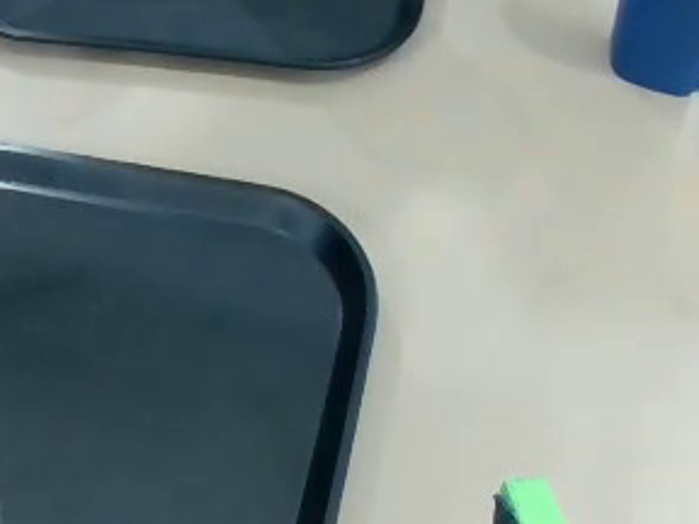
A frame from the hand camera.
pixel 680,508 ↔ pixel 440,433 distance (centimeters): 10.5
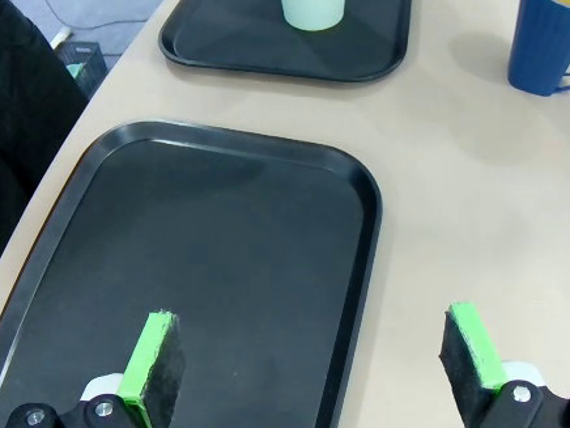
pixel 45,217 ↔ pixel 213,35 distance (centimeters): 26.3
